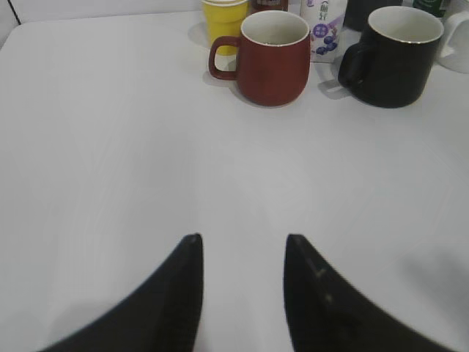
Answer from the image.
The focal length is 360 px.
the cup @ x=385, y=69 lateral offset from the gripper axis - 0.16 m to the right
forward fingertip travel left to the cup @ x=385, y=69 - 0.31 m
Up/down (gripper camera) from the gripper axis to the cup @ x=385, y=69 - up
